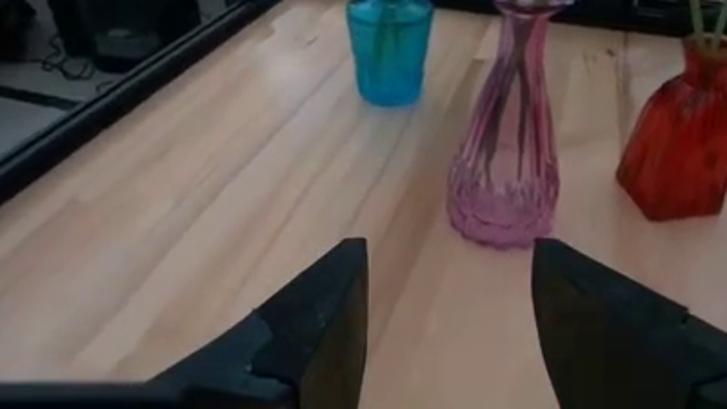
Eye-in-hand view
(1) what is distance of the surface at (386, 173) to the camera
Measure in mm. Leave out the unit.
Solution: 418
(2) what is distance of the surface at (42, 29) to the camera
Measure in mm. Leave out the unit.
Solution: 2706
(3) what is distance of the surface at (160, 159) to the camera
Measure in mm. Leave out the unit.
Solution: 443
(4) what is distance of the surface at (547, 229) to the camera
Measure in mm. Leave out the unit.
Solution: 360
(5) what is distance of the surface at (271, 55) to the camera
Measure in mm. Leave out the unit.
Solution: 575
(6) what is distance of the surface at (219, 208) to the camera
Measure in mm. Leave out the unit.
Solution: 395
